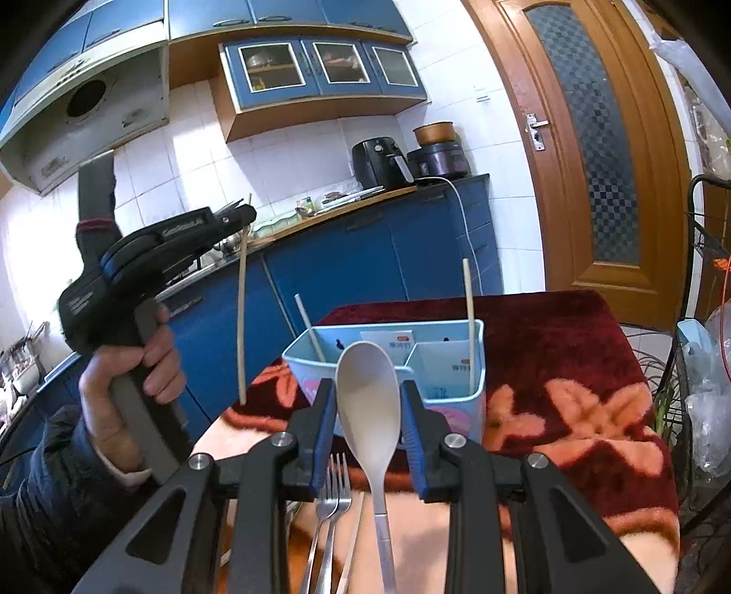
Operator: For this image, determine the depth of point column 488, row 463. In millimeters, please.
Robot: approximately 63 millimeters
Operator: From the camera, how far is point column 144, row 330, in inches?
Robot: approximately 5.4 inches
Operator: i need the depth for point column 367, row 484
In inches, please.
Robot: approximately 9.0 inches
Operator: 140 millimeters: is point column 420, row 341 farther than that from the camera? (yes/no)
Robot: yes
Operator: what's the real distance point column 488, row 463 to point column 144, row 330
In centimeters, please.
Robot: approximately 19.0 centimeters
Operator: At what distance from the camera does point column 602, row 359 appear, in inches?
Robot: approximately 9.8 inches
